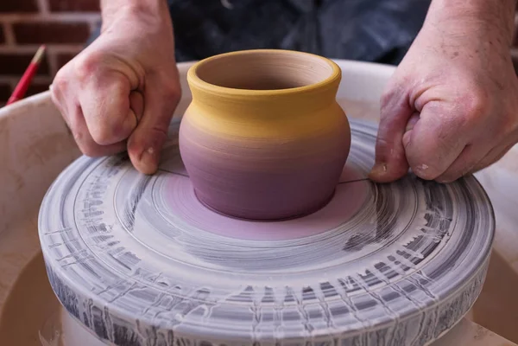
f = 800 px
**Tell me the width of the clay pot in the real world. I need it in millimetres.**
approx. 121 mm

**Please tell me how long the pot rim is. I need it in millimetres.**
approx. 108 mm

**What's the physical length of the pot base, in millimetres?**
approx. 93 mm

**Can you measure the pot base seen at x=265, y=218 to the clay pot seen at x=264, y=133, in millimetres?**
approx. 67 mm

